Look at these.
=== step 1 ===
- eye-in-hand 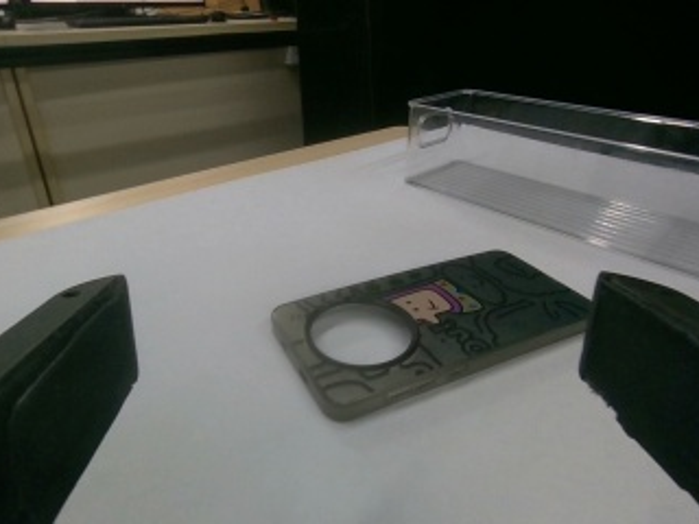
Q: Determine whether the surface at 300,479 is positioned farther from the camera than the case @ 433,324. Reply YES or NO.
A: NO.
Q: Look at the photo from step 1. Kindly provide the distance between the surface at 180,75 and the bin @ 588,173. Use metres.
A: 1.413 m.
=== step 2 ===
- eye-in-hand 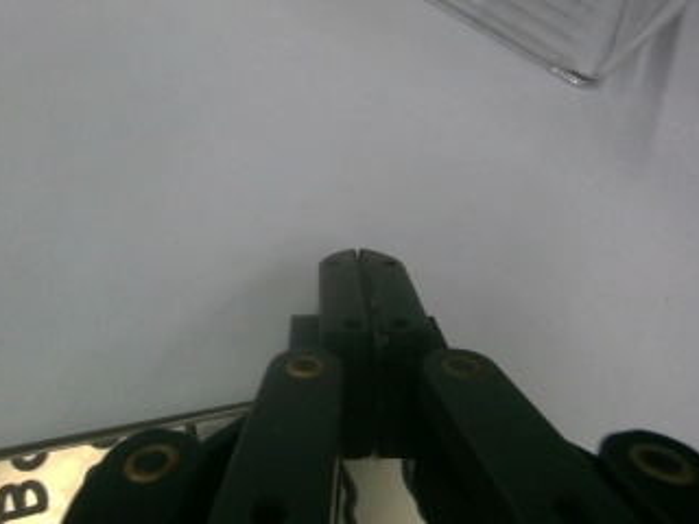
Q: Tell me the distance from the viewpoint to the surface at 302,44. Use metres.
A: 0.140 m.
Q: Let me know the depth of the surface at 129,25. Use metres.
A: 0.126 m.
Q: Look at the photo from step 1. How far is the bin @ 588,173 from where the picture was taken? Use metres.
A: 0.337 m.
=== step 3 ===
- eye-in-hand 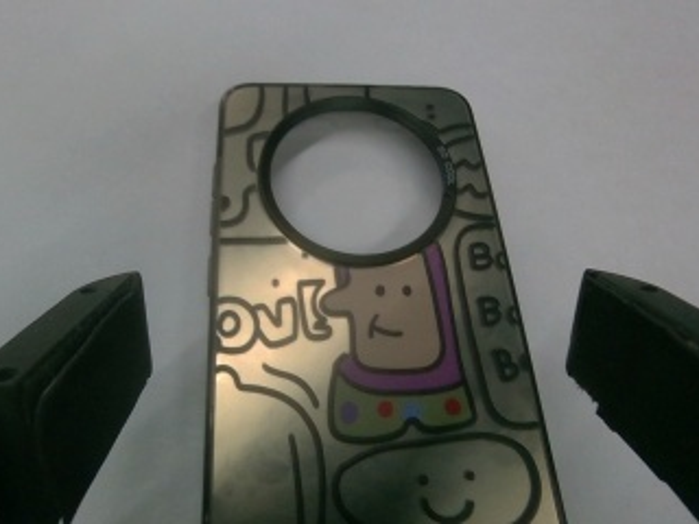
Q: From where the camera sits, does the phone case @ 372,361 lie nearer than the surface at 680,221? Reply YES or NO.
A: YES.
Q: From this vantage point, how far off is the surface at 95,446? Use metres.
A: 0.070 m.
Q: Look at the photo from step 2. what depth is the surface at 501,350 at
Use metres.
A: 0.108 m.
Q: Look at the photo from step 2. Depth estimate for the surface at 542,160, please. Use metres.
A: 0.150 m.
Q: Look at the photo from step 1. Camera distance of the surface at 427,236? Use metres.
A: 0.355 m.
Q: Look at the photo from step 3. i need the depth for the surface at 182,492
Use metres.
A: 0.111 m.
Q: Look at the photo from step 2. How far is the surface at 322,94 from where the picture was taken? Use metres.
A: 0.136 m.
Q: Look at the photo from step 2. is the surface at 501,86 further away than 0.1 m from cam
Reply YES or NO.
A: YES.
